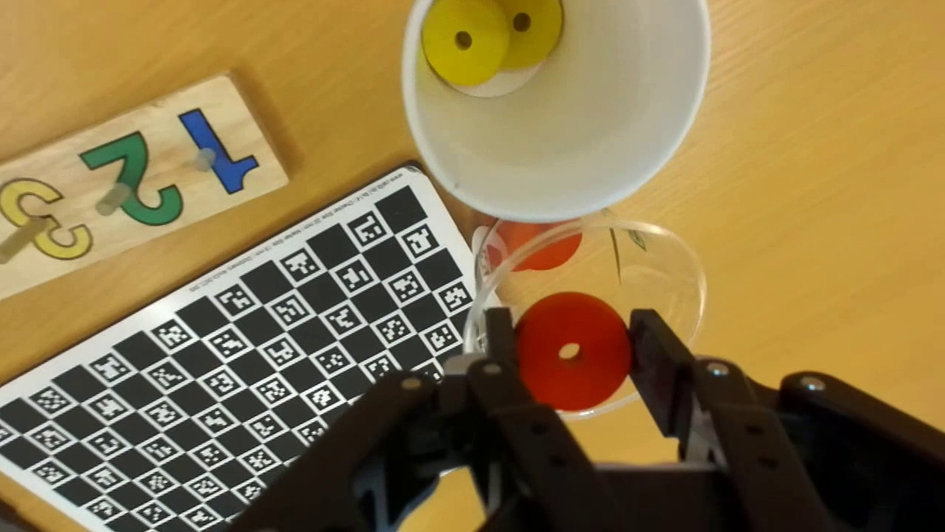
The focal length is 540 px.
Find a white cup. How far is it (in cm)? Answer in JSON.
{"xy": [591, 148], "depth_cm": 20.3}
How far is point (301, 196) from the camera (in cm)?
26.8
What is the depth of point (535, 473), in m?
0.085
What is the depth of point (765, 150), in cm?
30.2
